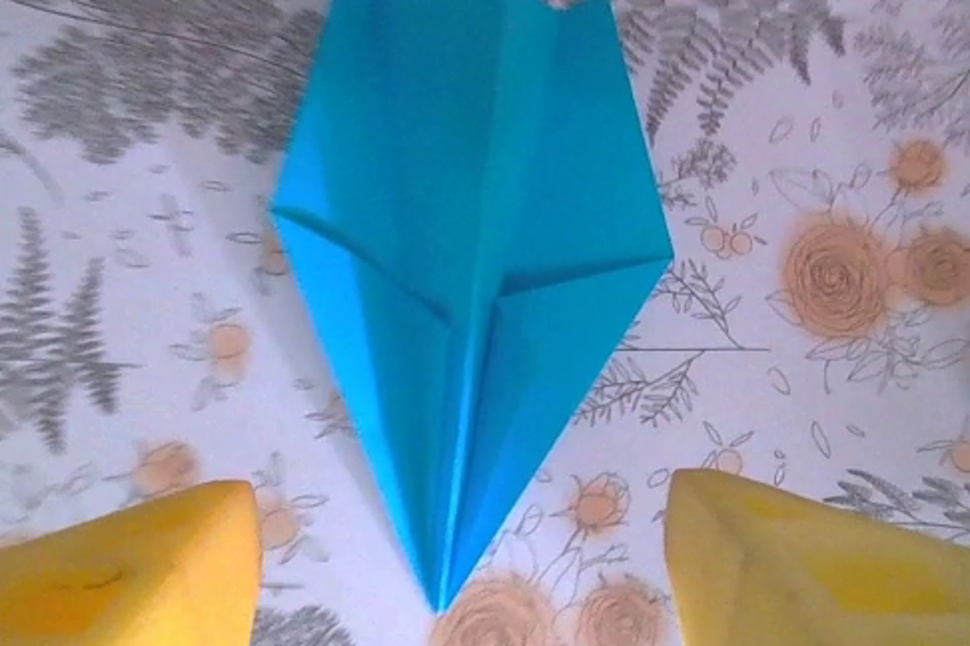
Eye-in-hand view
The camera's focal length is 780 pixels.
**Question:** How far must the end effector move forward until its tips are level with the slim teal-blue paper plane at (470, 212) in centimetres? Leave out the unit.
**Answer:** 14.7

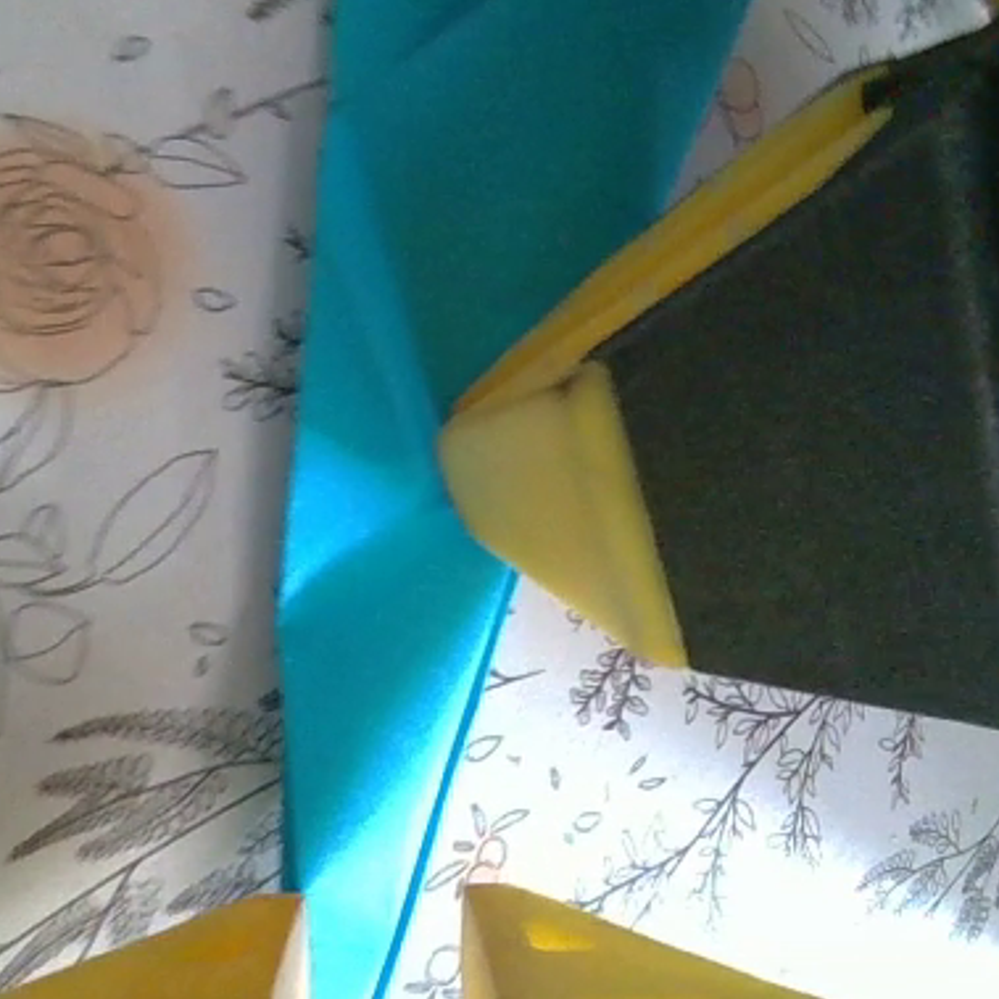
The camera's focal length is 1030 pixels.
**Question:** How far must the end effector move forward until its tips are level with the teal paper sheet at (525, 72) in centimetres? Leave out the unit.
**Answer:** 8.8

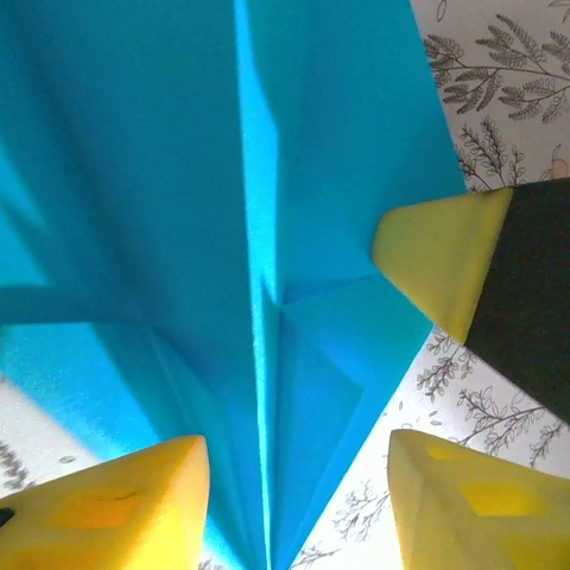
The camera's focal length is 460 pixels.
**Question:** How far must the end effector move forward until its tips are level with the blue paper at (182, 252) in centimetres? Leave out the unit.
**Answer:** 3.9

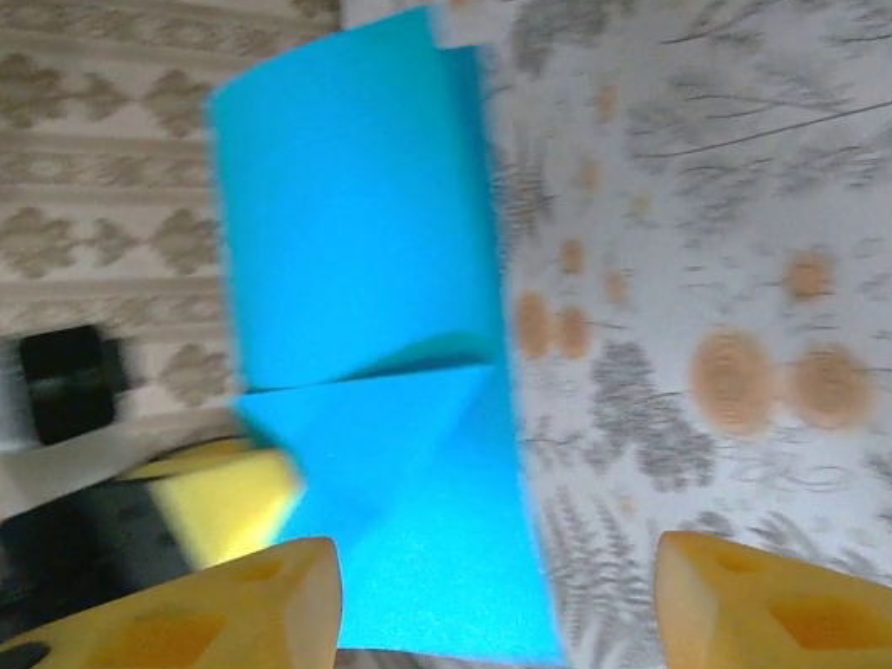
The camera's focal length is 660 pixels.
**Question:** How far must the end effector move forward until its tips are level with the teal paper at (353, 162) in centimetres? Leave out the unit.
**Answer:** 12.4

